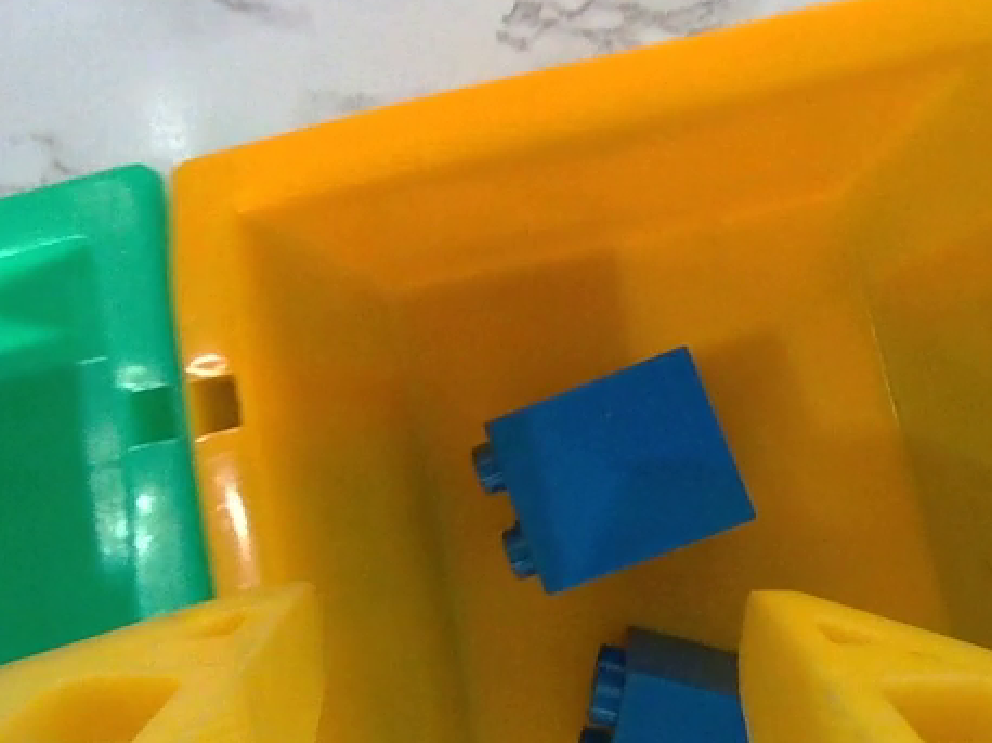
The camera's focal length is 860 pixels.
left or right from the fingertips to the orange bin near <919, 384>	Right
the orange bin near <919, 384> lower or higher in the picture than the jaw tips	Higher
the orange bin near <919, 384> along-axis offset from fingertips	2.7in
